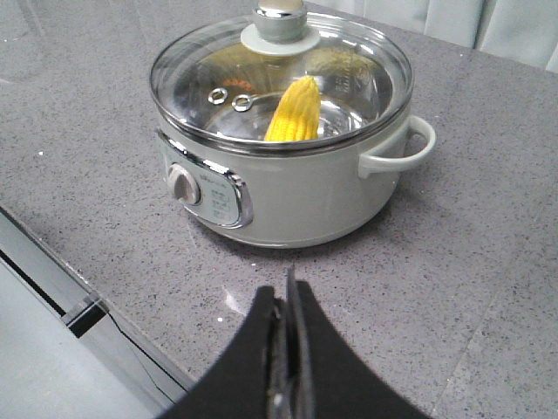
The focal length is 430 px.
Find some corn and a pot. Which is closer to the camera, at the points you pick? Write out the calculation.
Corn: pixel (295, 121), depth ~ 41.7 cm
Pot: pixel (268, 194), depth ~ 34.7 cm
Depths: 34.7 < 41.7
Closer: pot
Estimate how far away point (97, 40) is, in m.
0.756
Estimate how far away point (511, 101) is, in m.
0.586
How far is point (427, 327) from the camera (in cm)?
36.7
